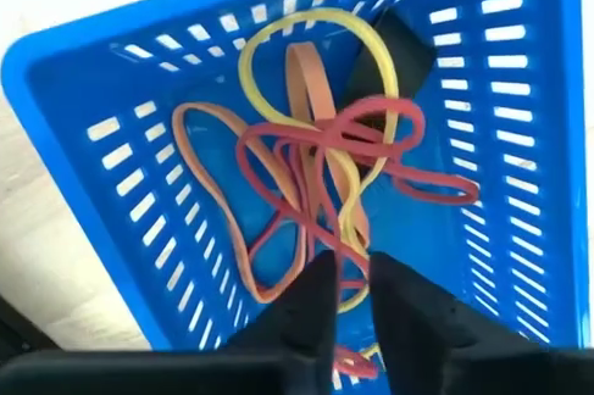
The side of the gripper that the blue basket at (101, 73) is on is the left.
